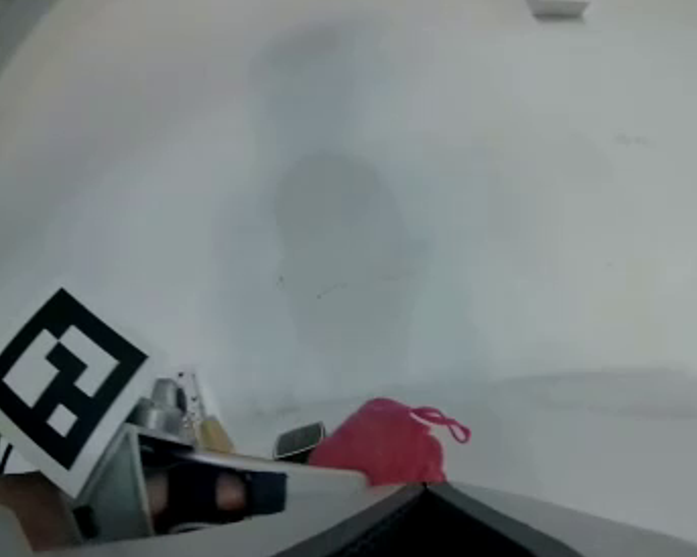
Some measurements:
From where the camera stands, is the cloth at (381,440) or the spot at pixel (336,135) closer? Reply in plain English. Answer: It looks like the cloth at (381,440) is nearer.
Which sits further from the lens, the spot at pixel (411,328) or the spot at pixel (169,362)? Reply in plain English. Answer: the spot at pixel (169,362)
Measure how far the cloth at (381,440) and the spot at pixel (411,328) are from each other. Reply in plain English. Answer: 26.2 centimeters or so.
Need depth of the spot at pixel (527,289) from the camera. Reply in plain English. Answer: Close to 37.4 centimeters.
